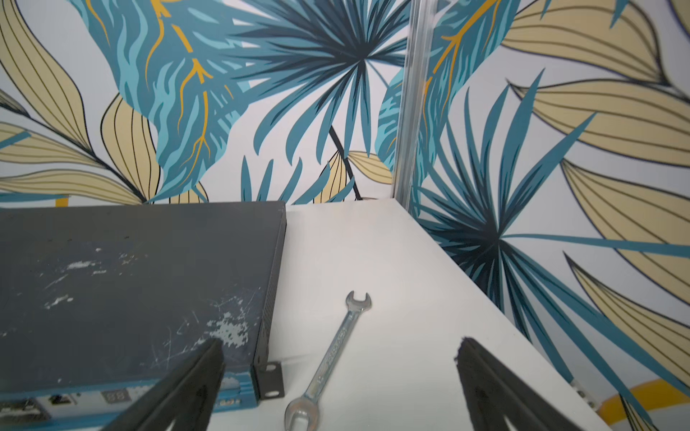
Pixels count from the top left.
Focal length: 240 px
**Question:** If I want the fingers aimed exactly at the wrench at (x=303, y=406), how do I shift them without going forward?
(1) 3.0 cm to the right / 12.7 cm up
(2) 3.0 cm to the left / 12.7 cm up
(3) 3.0 cm to the right / 12.7 cm down
(4) 3.0 cm to the left / 12.7 cm down
**Answer:** 4

**Question:** Suppose you drive the end effector forward by 3 cm. Would you still come up short of the wrench at (x=303, y=406)?
(1) Yes
(2) No
**Answer:** 1

